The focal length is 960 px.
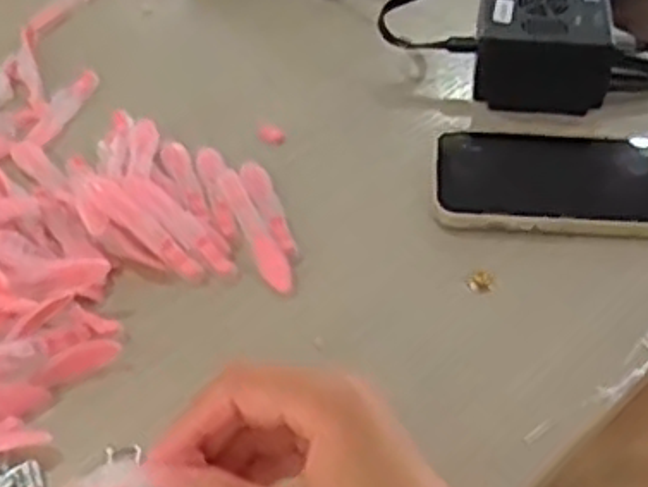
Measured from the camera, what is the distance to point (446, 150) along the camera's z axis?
51.6cm

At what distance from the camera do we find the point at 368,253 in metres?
0.476

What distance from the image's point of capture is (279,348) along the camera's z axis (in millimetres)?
444

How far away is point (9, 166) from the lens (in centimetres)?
53.1

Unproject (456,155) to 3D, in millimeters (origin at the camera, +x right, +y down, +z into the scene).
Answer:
(71, -47, 512)

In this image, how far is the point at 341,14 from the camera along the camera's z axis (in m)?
0.631

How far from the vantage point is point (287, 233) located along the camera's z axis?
19.17 inches

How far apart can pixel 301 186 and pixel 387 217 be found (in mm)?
53

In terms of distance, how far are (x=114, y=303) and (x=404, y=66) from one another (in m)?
0.233

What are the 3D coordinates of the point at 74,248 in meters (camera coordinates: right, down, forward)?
(-0.122, 0.003, 0.482)

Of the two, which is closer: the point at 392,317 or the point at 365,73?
the point at 392,317

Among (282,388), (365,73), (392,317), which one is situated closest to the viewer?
(282,388)

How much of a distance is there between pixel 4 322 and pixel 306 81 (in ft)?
0.800

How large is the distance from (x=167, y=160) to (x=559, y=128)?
22.3 centimetres

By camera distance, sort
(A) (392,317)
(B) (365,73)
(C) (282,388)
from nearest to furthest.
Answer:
(C) (282,388), (A) (392,317), (B) (365,73)

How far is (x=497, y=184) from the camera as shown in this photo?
1.647 feet

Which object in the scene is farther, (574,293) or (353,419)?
(574,293)

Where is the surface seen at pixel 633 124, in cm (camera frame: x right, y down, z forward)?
(17.8, -6.8, 54.5)

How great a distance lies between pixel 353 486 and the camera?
1.060 ft

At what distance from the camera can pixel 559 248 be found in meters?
0.474

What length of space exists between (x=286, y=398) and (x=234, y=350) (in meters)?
0.129

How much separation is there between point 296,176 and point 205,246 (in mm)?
73
